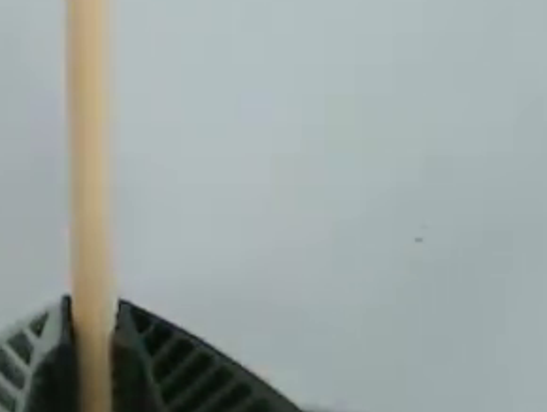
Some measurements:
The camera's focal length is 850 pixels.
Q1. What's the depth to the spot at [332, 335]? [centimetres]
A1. approx. 41.1 centimetres

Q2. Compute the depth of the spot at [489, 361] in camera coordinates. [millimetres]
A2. approx. 460 millimetres

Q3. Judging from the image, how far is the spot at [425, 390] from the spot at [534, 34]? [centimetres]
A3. approx. 22.2 centimetres

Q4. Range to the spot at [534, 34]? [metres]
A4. approx. 0.311 metres

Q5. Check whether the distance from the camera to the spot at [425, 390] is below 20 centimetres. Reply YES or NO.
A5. NO

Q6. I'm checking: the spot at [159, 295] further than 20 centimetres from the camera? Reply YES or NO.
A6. YES

